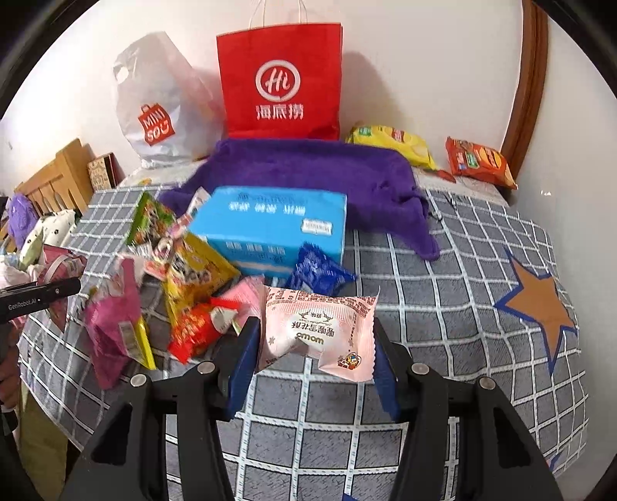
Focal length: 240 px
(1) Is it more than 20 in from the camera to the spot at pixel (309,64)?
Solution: No.
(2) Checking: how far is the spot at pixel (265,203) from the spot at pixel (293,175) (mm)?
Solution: It's about 165 mm.
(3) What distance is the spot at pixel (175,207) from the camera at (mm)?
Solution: That's 291 mm.
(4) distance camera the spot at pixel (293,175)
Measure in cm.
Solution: Approximately 37.1 cm.
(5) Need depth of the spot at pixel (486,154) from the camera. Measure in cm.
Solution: Close to 41.3 cm.
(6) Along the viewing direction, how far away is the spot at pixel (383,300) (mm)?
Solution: About 223 mm from the camera.
